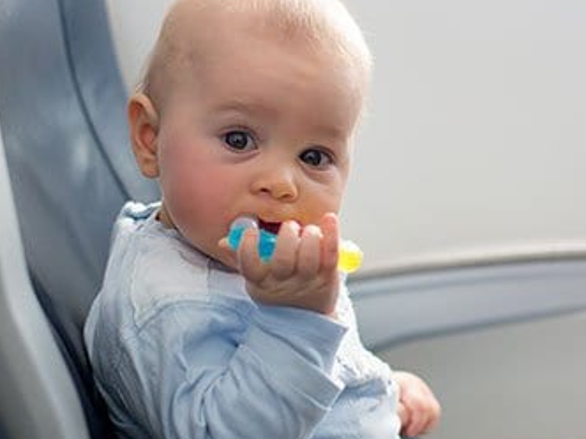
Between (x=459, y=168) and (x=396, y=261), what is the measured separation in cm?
14

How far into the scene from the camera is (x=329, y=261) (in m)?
0.89

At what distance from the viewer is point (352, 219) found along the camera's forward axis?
1603 mm

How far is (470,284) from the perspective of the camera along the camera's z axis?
4.79ft

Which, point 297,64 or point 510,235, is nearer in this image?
point 297,64

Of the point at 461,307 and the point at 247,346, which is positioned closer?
the point at 247,346

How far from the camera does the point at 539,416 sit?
163cm

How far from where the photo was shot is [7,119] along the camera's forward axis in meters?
1.06

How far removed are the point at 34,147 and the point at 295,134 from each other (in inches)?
9.5

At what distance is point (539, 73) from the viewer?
1550 mm

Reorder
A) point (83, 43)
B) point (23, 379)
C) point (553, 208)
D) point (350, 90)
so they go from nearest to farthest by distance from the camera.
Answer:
1. point (23, 379)
2. point (350, 90)
3. point (83, 43)
4. point (553, 208)

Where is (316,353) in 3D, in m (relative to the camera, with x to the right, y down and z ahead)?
(0.02, 0.09, 0.91)

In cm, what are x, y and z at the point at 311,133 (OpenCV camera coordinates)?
(1, -7, 101)

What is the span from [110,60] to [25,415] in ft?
2.04

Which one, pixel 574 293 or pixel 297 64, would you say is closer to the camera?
pixel 297 64

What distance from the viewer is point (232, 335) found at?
38.9 inches

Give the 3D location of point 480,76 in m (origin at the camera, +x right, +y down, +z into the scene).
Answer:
(0.22, -0.17, 1.56)

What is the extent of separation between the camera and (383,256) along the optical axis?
1601mm

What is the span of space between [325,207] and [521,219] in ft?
2.05

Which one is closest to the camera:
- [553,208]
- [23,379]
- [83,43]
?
[23,379]

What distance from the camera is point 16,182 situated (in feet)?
3.42

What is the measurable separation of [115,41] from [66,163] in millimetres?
418

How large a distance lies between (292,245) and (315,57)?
0.63 ft
